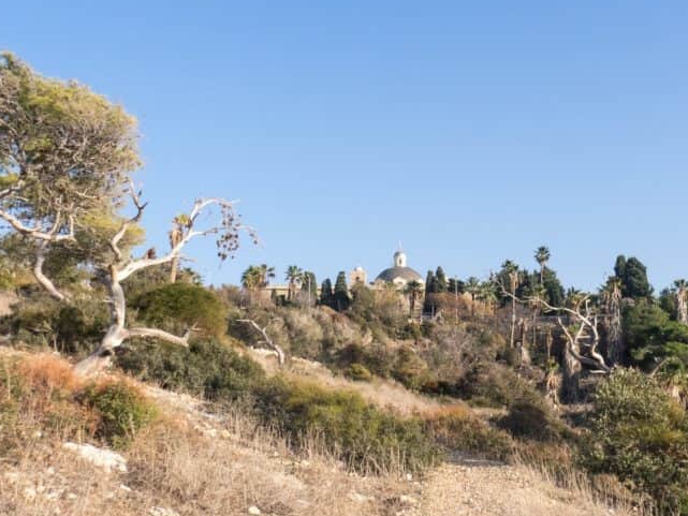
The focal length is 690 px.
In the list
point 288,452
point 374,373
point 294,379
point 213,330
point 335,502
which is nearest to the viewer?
point 335,502

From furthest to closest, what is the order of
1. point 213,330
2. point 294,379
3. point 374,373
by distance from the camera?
1. point 374,373
2. point 213,330
3. point 294,379

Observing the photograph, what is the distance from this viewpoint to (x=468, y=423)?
59.2ft

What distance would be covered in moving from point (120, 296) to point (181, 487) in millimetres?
7275

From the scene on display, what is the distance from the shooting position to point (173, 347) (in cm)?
1720

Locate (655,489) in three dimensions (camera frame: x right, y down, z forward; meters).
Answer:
(5.38, 4.02, 11.46)

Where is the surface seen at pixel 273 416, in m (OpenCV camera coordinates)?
(-1.41, 3.23, 14.10)

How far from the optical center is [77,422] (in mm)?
9196

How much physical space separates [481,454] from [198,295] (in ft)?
33.3

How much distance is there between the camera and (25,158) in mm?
13621

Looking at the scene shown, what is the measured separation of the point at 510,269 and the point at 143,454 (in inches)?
2083

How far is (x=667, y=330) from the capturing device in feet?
130

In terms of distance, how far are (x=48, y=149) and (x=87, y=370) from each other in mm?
4193

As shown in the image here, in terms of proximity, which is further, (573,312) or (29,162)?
(573,312)

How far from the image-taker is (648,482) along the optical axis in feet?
37.8

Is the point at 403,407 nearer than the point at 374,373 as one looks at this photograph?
Yes

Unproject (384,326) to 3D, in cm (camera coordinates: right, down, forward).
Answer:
(280, 467, 4654)

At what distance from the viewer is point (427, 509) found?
32.5 feet

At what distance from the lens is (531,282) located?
6054cm

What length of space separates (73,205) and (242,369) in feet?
18.9

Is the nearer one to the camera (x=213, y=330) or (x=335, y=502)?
(x=335, y=502)

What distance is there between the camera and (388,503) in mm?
10118

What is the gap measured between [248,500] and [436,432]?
9.69m
